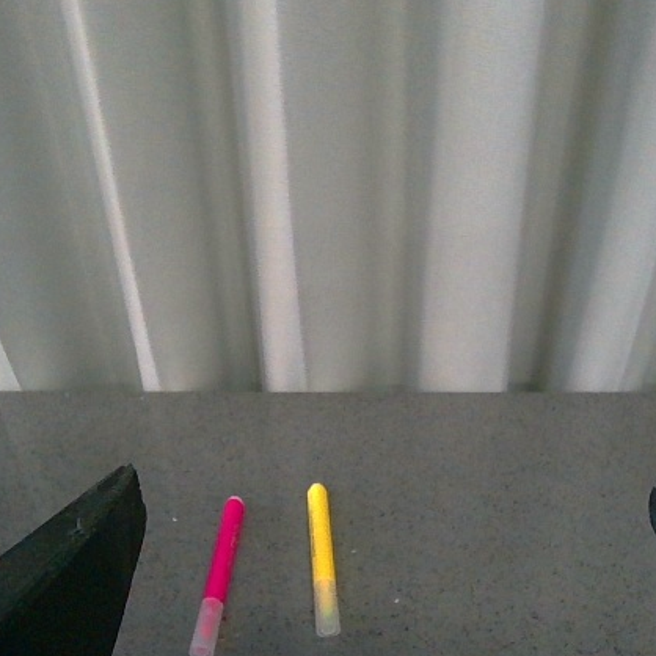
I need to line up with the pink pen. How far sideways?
left by 3.6 inches
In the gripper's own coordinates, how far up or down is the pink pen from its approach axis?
down by 11.2 inches
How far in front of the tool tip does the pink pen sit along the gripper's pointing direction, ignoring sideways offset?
8.3 inches
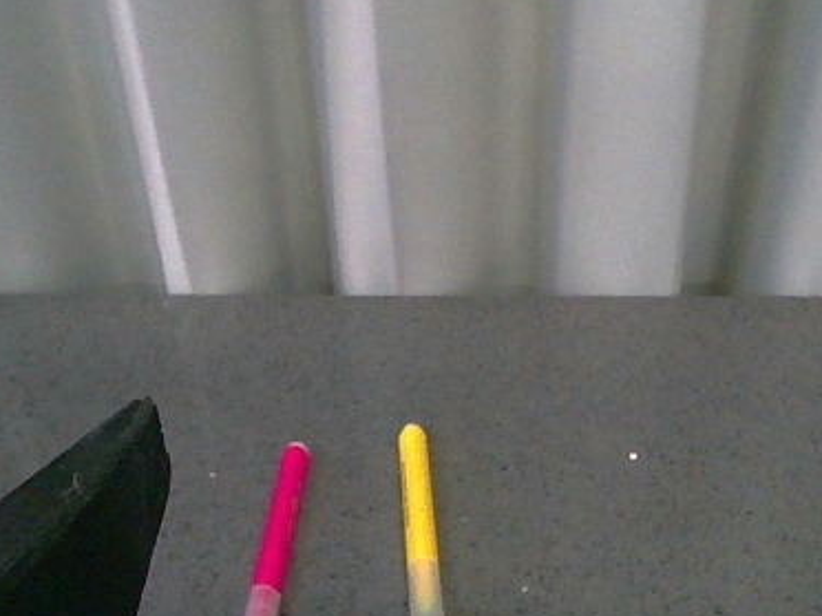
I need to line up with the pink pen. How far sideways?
left by 3.6 inches
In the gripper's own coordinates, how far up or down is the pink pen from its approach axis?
down by 11.2 inches
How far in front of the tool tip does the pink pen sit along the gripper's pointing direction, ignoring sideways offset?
8.7 inches
